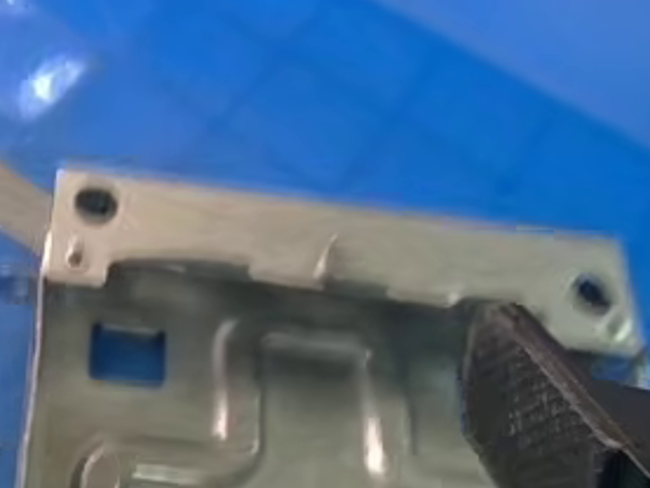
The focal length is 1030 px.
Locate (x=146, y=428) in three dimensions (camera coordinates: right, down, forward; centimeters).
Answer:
(-3.7, 3.8, 20.8)

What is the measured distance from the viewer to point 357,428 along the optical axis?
0.732 feet

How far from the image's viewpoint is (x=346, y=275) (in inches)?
8.37

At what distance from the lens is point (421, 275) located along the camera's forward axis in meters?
0.217

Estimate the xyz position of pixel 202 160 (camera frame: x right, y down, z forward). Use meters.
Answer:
(-0.032, -0.021, 0.262)

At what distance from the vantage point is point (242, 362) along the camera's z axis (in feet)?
0.732

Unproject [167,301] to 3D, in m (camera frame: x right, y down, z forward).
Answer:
(-0.034, 0.012, 0.221)

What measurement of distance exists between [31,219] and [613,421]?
0.151 m

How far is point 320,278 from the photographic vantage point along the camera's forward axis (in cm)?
21.1

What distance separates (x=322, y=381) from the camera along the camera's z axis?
0.743 ft

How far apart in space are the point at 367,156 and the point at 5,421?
0.395 ft

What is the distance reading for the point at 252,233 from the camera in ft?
0.698

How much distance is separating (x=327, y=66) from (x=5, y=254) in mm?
108

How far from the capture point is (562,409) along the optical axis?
0.437 feet

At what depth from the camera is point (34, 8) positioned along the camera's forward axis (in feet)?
0.895
